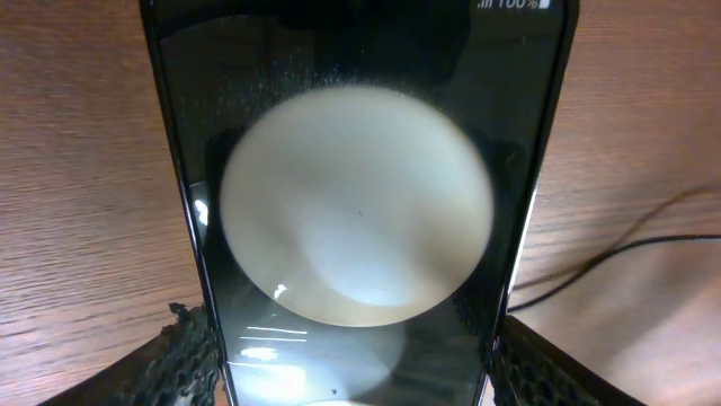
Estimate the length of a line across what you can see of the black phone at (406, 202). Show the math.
Actual size ≈ 7.1 cm
Endpoints: (183, 202), (532, 202)
Size in pixels = 532 − 183 = 349 px
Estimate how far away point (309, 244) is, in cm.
7.7
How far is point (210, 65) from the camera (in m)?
0.065
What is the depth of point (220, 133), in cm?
6.9
